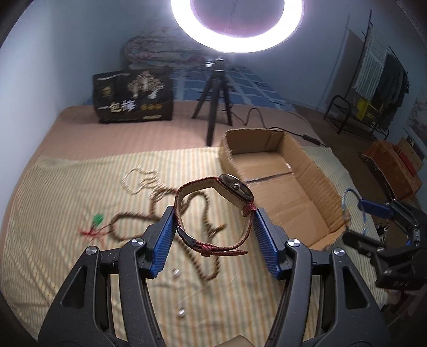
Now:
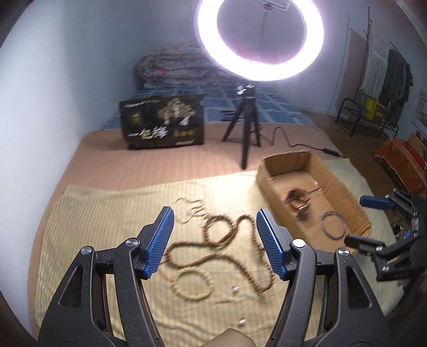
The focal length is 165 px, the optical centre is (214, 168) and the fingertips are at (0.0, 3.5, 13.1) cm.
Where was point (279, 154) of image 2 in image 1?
[245, 129]
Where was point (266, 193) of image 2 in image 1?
[225, 169]
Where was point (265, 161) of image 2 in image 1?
[227, 134]
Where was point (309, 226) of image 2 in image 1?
[276, 210]
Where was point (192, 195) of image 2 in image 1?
[147, 166]
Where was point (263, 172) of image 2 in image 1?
[223, 145]
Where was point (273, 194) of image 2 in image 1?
[231, 170]
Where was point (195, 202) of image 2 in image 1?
[149, 174]
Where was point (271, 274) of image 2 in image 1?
[216, 260]
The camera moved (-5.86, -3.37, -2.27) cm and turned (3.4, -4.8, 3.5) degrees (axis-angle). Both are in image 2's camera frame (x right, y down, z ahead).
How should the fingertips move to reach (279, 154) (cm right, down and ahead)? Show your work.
In image 1: (245, 129)
Lens distortion: too large to triangulate
Estimated depth: about 34.4 cm
Right of the camera: about 14.3 cm
Down from the camera: about -3.1 cm
Offset = (right, down, depth) - fingertips = (14.3, -3.1, 34.4) - (0.0, 3.5, 13.1) = (14.3, -6.6, 21.3) cm
Between the fingers? no
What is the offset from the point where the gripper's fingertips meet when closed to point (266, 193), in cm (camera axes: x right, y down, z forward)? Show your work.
In image 1: (225, 169)
Lens distortion: small
With the camera's turn undone = (225, 169) rotated by (-3.4, 4.8, -3.5) degrees = (239, 178)
Shift in x = 239 - 266 = -27 px
Pixels from centre = 239 - 214 = 25 px
Depth = (focal length * move right - pixels from centre * move ahead) / shift = (165 * (-5.86) - 25 * (-2.27)) / (-27) = (-966.9 - (-56.75)) / (-27) = -910.15 / (-27) = 33.7 cm
Right of the camera: about 11.1 cm
Down from the camera: about 5.3 cm
Offset = (right, down, depth) - fingertips = (11.1, 5.3, 33.7) - (0.0, 3.5, 13.1) = (11.1, 1.8, 20.6) cm
Between the fingers? no
